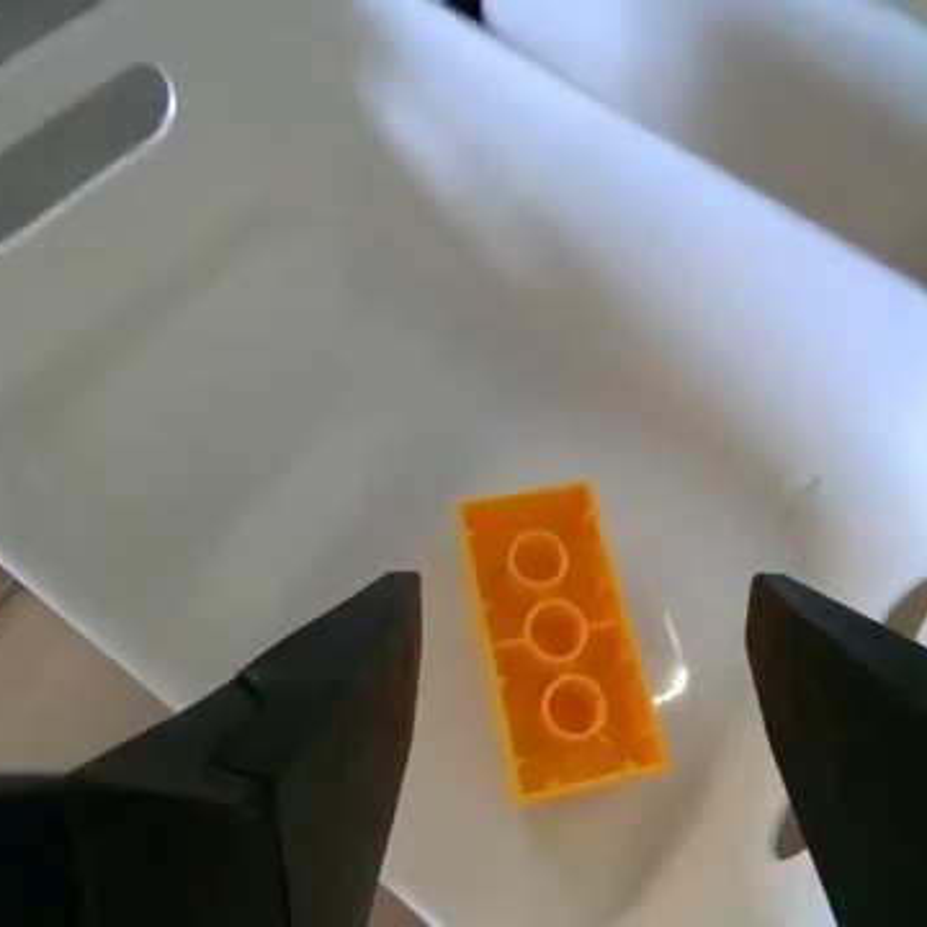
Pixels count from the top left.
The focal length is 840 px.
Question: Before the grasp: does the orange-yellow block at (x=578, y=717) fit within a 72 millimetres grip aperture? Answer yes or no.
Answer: Yes

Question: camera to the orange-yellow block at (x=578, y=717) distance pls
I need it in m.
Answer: 0.169

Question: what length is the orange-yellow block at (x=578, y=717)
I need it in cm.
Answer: 6.3

